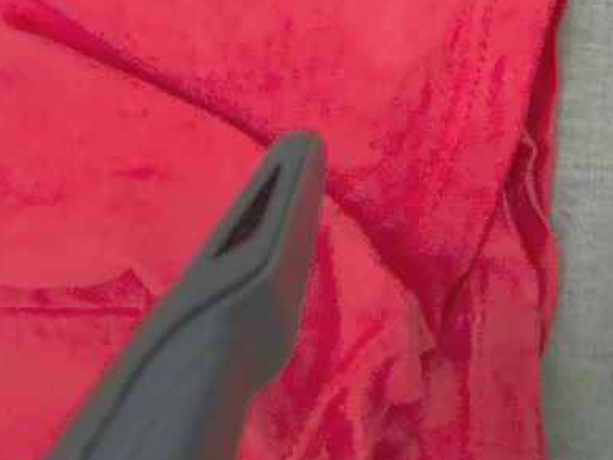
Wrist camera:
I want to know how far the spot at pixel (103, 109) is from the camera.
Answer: around 0.185m
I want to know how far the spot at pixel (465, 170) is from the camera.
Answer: around 0.158m
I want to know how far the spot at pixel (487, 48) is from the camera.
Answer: around 0.154m
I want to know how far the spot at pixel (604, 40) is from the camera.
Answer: around 0.157m
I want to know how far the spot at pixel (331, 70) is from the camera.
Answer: around 0.166m
